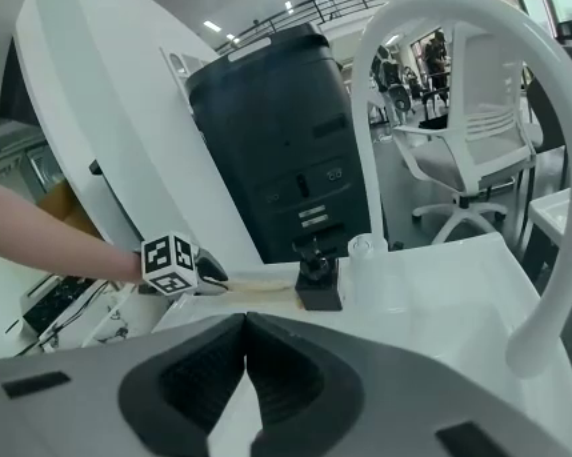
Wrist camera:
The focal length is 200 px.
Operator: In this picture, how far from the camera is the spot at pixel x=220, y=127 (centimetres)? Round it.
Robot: 58
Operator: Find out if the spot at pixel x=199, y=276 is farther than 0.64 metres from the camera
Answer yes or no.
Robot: no
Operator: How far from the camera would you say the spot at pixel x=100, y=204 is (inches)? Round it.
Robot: 36
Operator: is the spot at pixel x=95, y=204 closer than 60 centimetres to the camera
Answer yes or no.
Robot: no
